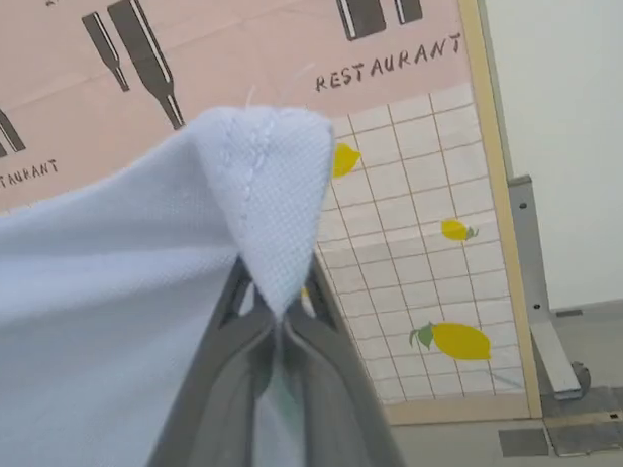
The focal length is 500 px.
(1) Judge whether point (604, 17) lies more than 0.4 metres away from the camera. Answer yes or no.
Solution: Yes
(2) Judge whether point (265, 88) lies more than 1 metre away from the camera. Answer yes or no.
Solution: No
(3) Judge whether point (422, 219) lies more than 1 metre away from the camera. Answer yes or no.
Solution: No
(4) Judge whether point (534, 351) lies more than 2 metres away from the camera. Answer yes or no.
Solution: No
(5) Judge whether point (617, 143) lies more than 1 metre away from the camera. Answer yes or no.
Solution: No
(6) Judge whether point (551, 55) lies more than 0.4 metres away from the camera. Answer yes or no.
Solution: Yes
